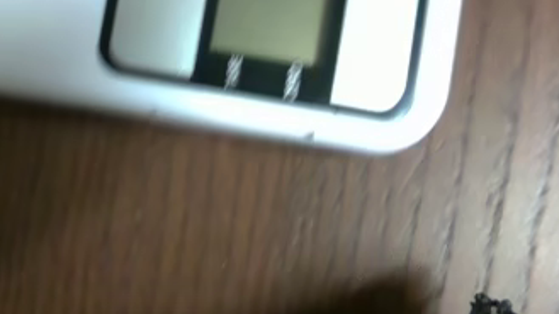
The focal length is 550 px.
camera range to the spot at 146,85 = 10 cm
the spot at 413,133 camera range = 10 cm
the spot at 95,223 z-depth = 11 cm
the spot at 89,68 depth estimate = 9 cm
